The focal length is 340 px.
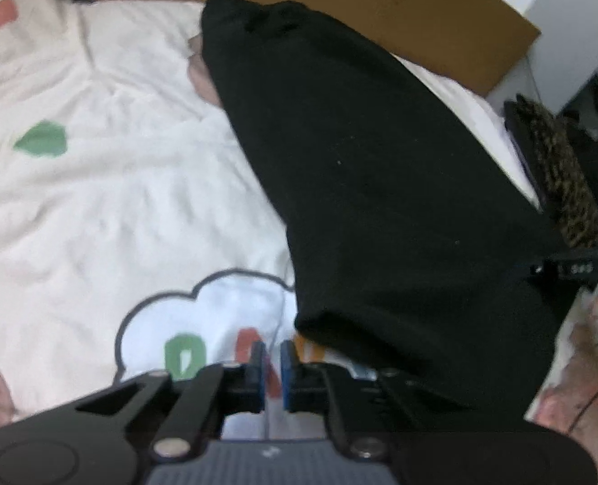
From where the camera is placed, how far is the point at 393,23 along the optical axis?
0.469 m

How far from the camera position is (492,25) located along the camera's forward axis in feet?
1.330

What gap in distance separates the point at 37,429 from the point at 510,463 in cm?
10.2

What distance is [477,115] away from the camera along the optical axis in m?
0.475

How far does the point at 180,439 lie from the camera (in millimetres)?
57

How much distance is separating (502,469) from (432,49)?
63.1cm

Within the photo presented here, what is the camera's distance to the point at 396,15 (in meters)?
0.455

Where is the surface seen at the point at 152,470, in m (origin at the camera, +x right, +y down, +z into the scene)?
(-0.027, 0.043, 0.047)

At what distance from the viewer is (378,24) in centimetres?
47.9

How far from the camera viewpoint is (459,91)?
505mm

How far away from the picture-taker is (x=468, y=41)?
452mm

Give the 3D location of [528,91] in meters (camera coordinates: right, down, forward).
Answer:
(0.472, -0.320, 0.508)

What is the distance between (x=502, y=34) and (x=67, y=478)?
68.7cm

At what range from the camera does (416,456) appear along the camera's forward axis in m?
0.053

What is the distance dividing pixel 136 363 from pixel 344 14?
0.590m

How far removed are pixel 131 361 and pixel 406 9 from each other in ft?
1.999

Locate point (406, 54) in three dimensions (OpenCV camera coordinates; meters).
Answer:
(0.200, -0.347, 0.514)

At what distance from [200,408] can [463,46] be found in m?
0.645
